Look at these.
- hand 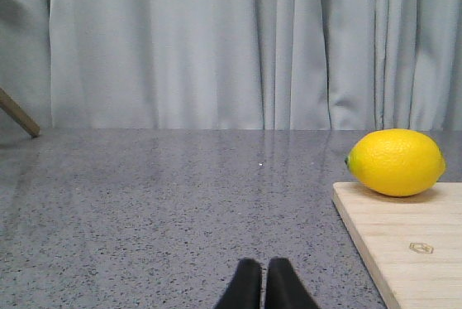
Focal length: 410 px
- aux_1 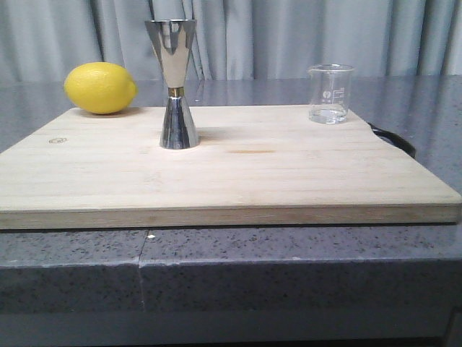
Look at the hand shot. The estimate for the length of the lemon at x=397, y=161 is 3.6 inches.
